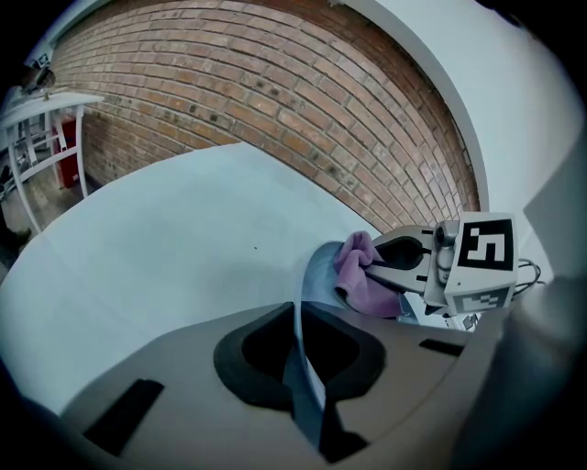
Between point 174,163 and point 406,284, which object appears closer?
point 406,284

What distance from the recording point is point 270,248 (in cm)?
16.0

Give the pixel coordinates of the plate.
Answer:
(316,275)

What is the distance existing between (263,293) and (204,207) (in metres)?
0.117

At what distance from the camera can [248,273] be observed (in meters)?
0.122

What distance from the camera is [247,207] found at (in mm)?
187

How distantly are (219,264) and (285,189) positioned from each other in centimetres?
24.3

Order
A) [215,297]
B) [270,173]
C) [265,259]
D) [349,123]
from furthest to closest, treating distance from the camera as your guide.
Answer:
1. [349,123]
2. [270,173]
3. [265,259]
4. [215,297]

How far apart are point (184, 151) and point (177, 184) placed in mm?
504

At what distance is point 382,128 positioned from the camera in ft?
1.284

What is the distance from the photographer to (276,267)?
0.146 m

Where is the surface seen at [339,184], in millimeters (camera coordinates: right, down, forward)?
(189, -202, 536)

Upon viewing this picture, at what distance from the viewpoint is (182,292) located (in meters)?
0.079

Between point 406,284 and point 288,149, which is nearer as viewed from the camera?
point 406,284

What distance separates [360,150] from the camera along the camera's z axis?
0.450m

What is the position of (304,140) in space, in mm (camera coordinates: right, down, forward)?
(36, -333, 440)

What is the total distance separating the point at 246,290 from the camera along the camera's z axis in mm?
110

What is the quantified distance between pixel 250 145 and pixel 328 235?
0.422 meters
